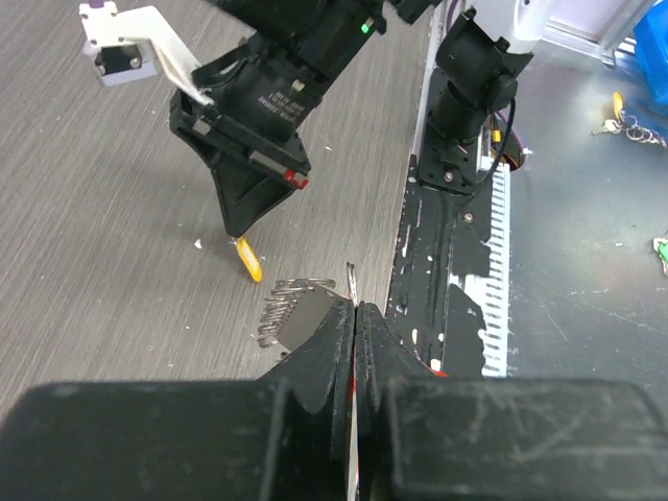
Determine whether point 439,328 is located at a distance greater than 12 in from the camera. yes
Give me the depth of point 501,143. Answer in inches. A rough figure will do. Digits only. 22
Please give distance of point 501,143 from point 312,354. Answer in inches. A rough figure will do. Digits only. 21
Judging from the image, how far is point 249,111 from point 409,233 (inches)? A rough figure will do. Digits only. 9
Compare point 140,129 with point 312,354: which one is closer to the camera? point 312,354
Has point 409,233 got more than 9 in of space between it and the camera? yes
